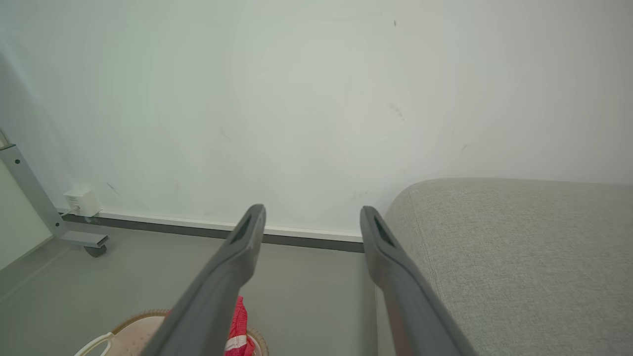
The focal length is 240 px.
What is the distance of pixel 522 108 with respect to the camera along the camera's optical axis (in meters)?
0.477

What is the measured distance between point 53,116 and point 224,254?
1035 mm

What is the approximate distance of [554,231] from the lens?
272mm

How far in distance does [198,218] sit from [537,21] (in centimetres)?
98.0

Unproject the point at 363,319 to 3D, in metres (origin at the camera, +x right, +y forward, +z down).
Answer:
(0.116, 0.574, 0.296)

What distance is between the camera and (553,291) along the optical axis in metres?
0.213

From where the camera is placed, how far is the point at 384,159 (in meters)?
0.590

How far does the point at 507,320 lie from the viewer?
0.678 ft

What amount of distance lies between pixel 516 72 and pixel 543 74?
1.99 inches

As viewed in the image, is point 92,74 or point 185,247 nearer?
point 92,74

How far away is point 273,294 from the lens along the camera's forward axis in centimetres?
64.3

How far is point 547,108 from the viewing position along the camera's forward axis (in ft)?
1.532

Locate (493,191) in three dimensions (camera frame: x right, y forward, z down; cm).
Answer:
(27.9, 36.7, -0.9)

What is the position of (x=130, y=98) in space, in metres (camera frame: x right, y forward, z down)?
(-0.493, 0.626, -0.262)

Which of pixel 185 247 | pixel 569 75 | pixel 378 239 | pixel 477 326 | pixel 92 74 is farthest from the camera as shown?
pixel 185 247

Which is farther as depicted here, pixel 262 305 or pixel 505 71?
pixel 262 305

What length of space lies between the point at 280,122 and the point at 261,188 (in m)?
0.207

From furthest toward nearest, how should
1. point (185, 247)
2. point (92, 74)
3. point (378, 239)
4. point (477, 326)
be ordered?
point (185, 247) > point (92, 74) > point (477, 326) > point (378, 239)

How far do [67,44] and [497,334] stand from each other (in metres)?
1.023

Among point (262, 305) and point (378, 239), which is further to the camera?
point (262, 305)

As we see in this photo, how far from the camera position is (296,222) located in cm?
74.4

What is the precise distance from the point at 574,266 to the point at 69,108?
3.738ft

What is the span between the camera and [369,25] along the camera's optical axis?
456mm
